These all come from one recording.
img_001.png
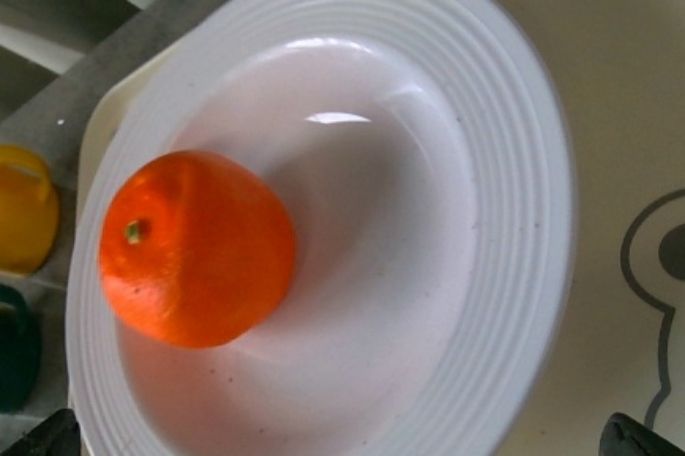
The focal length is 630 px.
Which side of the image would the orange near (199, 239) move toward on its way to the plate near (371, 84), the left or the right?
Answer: right
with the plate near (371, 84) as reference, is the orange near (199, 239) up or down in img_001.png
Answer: down
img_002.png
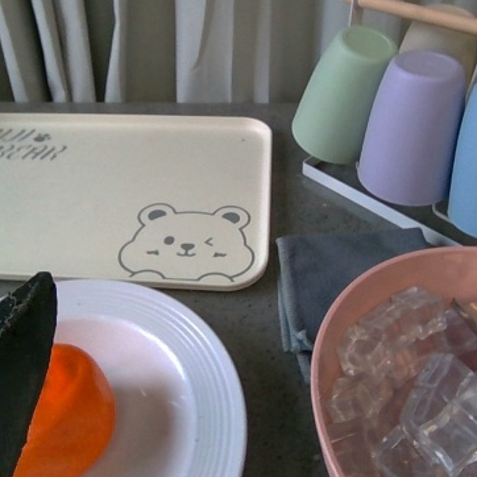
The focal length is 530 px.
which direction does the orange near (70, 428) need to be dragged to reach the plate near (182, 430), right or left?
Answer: right
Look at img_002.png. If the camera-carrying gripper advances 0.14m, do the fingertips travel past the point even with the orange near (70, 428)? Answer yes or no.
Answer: yes
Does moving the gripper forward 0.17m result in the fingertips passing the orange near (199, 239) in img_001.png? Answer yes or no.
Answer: yes
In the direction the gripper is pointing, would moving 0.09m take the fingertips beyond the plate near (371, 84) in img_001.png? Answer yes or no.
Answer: no
